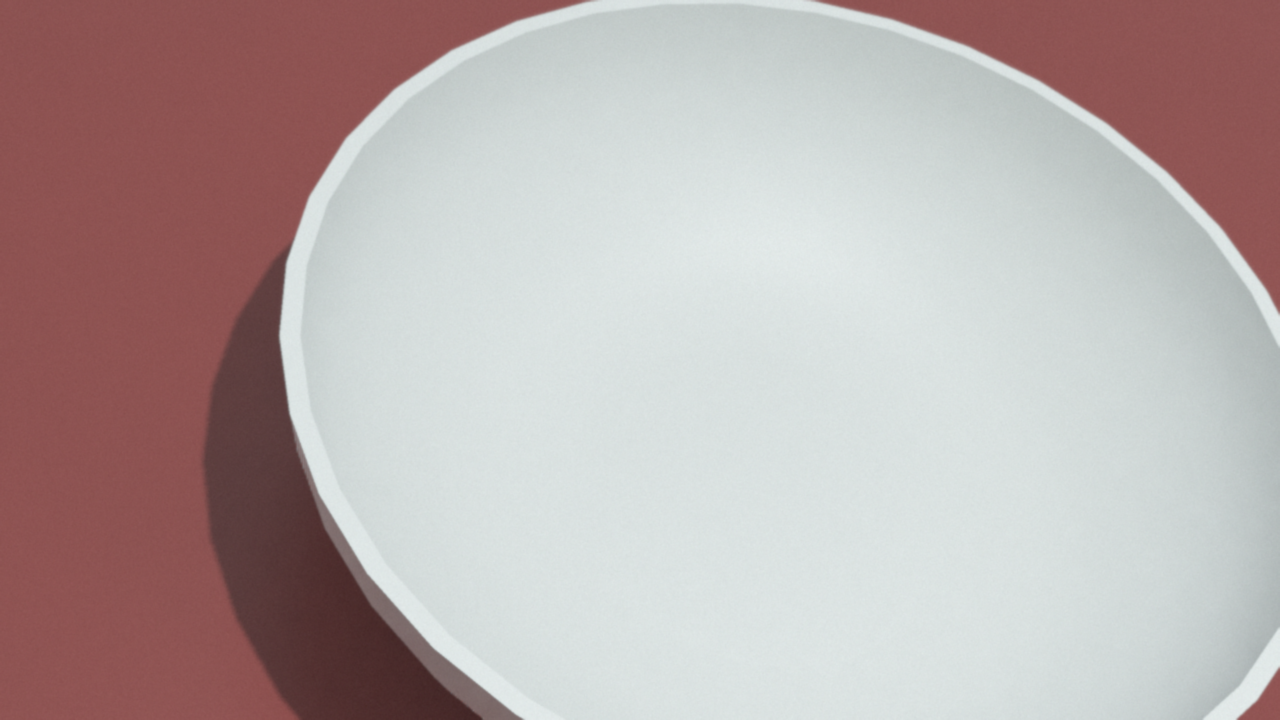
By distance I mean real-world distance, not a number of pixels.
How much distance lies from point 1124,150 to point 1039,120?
0.017 metres

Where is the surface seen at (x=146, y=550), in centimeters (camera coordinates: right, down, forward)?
(-7.9, 3.0, 32.5)

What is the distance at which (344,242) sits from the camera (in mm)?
328

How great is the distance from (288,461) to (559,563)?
0.162 feet

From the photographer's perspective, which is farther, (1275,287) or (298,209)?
(1275,287)

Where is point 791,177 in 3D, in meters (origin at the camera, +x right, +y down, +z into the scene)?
(0.028, -0.034, 0.381)

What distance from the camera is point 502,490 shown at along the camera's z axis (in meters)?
0.339

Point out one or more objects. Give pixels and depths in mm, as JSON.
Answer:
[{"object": "bowl", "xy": [784, 383], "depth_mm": 367}]

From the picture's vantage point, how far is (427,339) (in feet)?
1.129

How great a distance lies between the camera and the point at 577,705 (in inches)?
12.17

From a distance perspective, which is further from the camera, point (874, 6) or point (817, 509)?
point (874, 6)

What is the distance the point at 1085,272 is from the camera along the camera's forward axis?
369 mm

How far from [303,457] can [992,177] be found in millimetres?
150

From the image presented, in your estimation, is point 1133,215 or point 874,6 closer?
point 1133,215

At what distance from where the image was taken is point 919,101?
1.235 ft

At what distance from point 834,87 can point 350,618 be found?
0.441 feet

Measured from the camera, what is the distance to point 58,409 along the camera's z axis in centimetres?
33.9

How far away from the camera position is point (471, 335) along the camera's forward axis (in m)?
0.352
